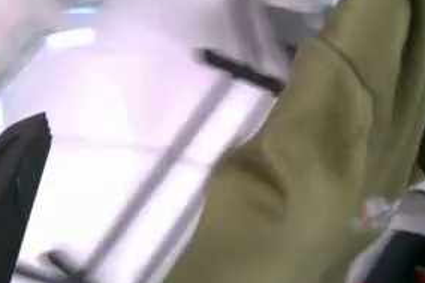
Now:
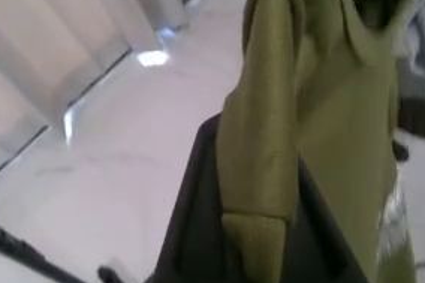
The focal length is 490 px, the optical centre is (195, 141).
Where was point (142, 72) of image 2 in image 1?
[60, 53]
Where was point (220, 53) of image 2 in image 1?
[136, 25]
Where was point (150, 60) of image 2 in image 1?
[67, 42]
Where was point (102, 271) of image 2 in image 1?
[47, 256]
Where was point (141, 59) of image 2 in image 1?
[57, 39]
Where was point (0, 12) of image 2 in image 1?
out of view
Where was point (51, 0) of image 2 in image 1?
out of view
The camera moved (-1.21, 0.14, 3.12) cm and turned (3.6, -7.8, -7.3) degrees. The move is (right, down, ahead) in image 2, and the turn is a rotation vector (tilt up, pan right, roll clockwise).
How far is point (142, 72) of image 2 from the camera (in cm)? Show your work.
Same point in image 1: (60, 53)
Lens distortion: small
Corrected for the turn = (60, 53) rotated by (-3.6, 7.8, 7.3) degrees = (140, 75)
Parallax in y = 75 - 72 = 3 px, too small to triangulate
Depth by eye: about 163.8 cm
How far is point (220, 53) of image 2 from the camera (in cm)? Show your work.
Same point in image 1: (136, 25)
Lens distortion: small
Corrected for the turn = (136, 25) rotated by (-3.6, 7.8, 7.3) degrees = (216, 55)
Parallax in x = 216 - 220 = -4 px, too small to triangulate
Depth by eye: about 157.9 cm
